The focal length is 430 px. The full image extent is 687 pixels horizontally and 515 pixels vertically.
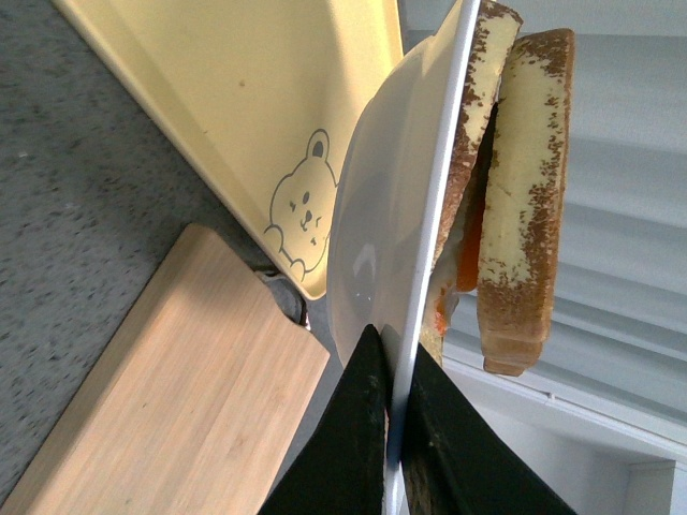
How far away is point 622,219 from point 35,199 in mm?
582

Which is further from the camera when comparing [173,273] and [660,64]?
[660,64]

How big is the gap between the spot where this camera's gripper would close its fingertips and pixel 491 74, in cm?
7.3

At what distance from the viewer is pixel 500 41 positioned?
4.37 inches

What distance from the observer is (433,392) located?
7.6 cm

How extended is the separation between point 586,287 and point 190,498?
650 mm

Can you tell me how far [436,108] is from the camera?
0.08 m

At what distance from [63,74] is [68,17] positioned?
0.058ft

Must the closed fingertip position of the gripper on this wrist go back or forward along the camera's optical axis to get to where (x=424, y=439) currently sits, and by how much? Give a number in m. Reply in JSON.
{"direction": "back", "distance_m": 0.032}

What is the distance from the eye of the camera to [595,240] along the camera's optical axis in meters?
0.57

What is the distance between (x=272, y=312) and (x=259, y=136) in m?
0.11

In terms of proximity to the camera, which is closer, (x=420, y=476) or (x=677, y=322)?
(x=420, y=476)

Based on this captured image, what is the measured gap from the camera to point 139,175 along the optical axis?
18.0 cm

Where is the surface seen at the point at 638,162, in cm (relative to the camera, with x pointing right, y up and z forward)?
(30.7, 10.6, 44.2)

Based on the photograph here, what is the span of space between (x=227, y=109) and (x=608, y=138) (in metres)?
0.39

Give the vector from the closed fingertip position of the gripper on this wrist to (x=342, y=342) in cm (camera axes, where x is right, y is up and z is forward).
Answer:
(-1.0, -0.6, 3.2)

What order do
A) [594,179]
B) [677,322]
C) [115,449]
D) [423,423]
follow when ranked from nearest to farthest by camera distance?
[423,423] → [115,449] → [594,179] → [677,322]

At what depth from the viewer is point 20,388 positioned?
0.518ft

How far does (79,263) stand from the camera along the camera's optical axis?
0.17 meters

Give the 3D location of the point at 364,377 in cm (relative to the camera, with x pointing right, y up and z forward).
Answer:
(0.4, -2.1, 7.9)

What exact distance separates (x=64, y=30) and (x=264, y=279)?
0.16 meters

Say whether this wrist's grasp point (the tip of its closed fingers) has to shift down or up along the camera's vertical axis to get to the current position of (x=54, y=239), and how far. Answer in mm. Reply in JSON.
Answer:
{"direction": "up", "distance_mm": 27}

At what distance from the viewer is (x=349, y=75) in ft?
1.07

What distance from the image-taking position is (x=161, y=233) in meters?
0.20

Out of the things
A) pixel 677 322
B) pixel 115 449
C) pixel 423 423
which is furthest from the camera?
pixel 677 322

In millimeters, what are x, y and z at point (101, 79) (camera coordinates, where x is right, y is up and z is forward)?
(-88, 67, 155)

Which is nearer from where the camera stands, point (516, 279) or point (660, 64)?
point (516, 279)
